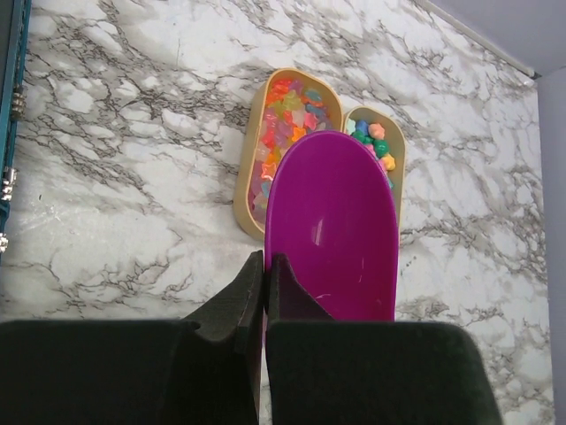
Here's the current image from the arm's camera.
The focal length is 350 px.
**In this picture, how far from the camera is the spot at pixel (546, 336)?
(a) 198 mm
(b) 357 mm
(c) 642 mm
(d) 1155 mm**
c

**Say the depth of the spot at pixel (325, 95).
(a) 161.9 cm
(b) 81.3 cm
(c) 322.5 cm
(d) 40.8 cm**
d

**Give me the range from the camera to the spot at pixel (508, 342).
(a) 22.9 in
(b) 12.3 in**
a

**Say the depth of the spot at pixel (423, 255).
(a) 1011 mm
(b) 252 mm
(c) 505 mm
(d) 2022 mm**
c

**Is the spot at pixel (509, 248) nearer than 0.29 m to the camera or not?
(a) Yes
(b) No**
b

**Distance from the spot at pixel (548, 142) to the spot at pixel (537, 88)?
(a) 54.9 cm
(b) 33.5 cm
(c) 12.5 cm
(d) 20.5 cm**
c

